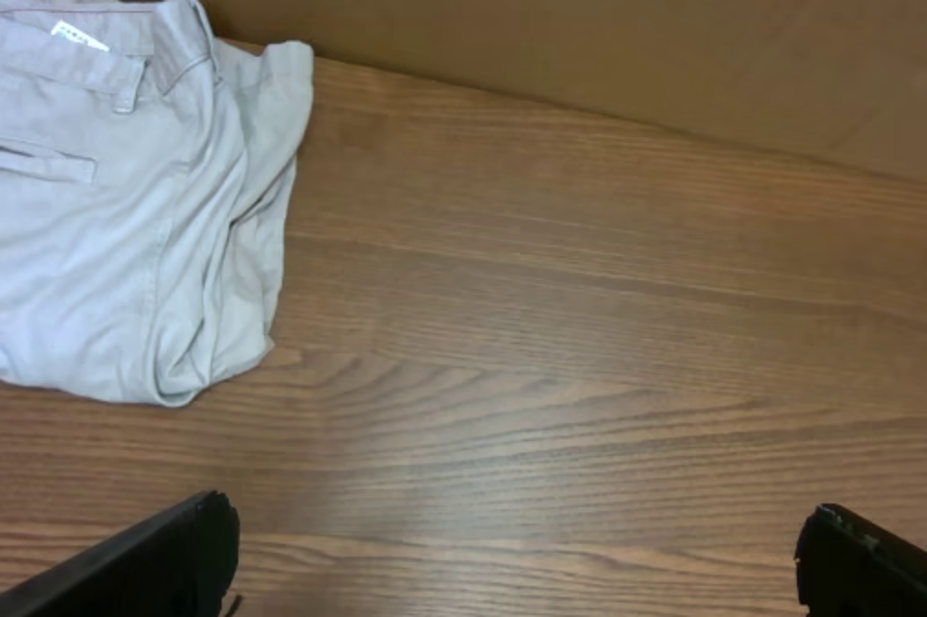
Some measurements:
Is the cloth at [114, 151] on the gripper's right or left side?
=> left
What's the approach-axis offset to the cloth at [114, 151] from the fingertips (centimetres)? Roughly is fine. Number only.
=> 33
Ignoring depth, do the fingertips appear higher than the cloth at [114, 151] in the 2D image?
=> no
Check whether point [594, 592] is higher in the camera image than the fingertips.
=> no
